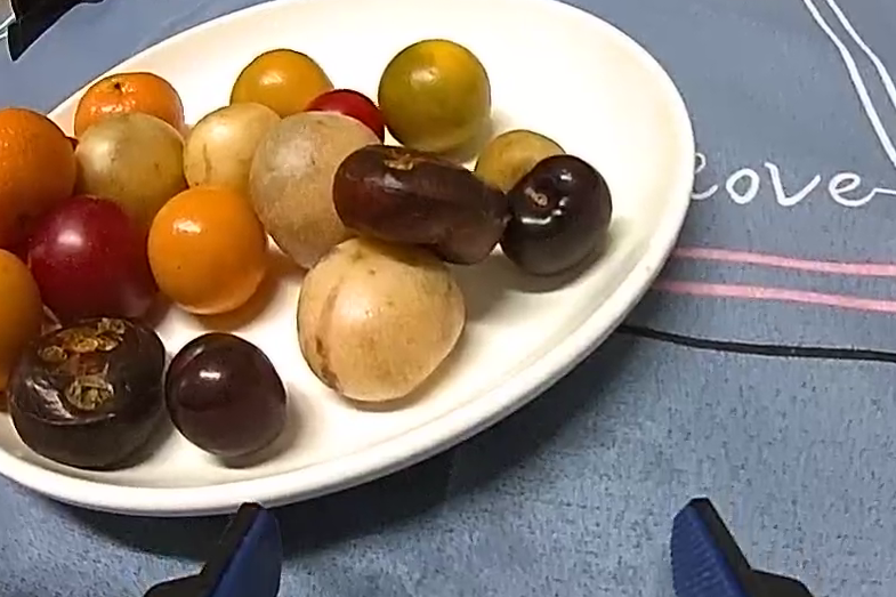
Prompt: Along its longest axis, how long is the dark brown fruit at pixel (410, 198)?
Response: 1.5 inches.

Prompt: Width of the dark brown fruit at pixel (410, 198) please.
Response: 0.8 inches.

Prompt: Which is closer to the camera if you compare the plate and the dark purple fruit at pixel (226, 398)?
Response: The dark purple fruit.

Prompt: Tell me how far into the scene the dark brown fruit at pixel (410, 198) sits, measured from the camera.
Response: 5.8 inches.

